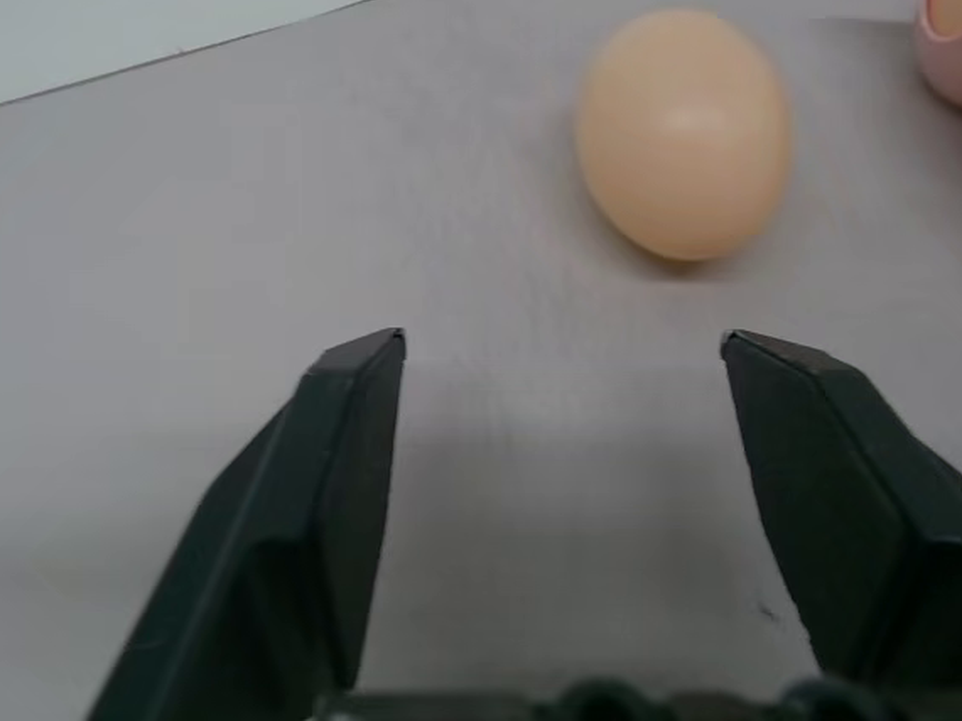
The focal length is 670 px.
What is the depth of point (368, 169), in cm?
13.7
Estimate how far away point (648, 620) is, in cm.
9.2
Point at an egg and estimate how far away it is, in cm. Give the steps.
Location: (682, 113)
Edge pixels: (683, 10), (683, 259)
Apparent size = 259 − 10 = 249 px
Actual size ≈ 4.4 cm
Distance = focal length × actual size / apparent size = 670 × 4.4 / 249 = 11.8 cm
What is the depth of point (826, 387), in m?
0.076
